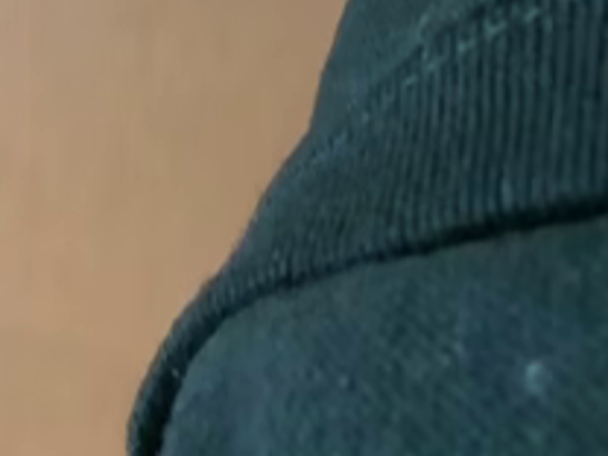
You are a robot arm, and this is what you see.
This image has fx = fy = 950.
camera depth of the surface at [159, 19]: 11 inches
camera depth of the surface at [507, 217]: 3 inches
camera depth of the surface at [524, 363]: 3 inches
camera depth of the surface at [422, 352]: 3 inches
camera depth of the surface at [273, 27]: 11 inches
camera depth of the surface at [545, 352]: 3 inches
measured depth of the surface at [472, 200]: 3 inches
distance from the surface at [507, 217] to the surface at [273, 27]: 8 inches
